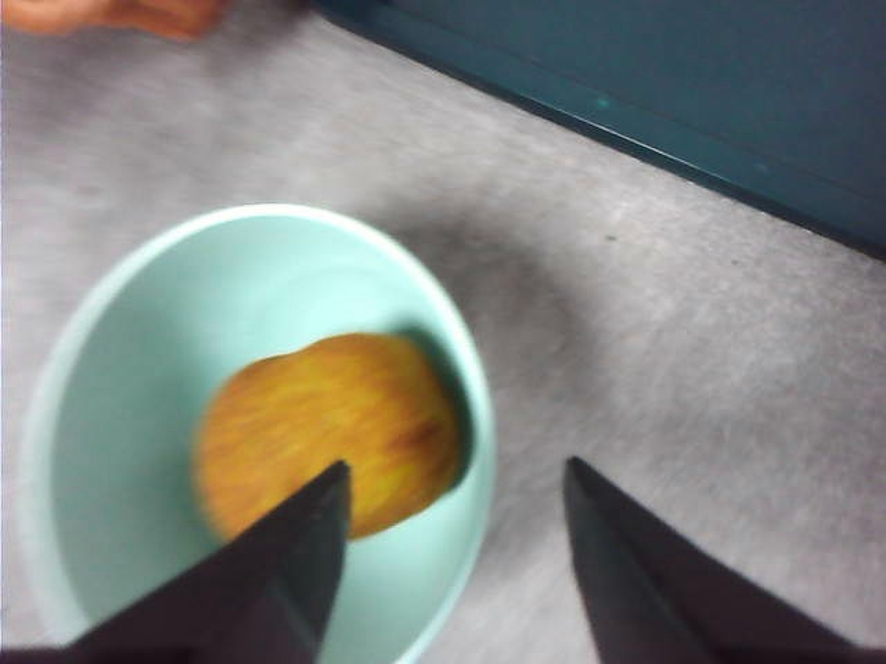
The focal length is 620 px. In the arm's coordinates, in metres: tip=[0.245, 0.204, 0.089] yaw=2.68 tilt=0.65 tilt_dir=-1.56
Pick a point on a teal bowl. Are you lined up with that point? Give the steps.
Teal bowl: pixel (244, 284)
Where the gripper would land, going straight down: (485, 477)
Offset right in the picture ≈ -0.075 m
Offset up in the picture ≈ 0.053 m
Picture right, in the arm's axes = (cos(yaw), sin(yaw)) = (cos(2.68), sin(2.68)) = (-0.895, 0.445)
Picture up, in the arm's axes = (-sin(yaw), cos(yaw)) = (-0.445, -0.895)
Move = offset right · picture right + offset up · picture up = -0.075 · (-0.895, 0.445) + 0.053 · (-0.445, -0.895) = (0.044, -0.081) m
New position = tip + move = (0.245, 0.204) + (0.044, -0.081) = (0.289, 0.123) m
Length of the move = √(0.044² + (-0.081)²) = 0.092 m
Lined up (within 0.02 m)? 0.092 ≥ 0.02, so no
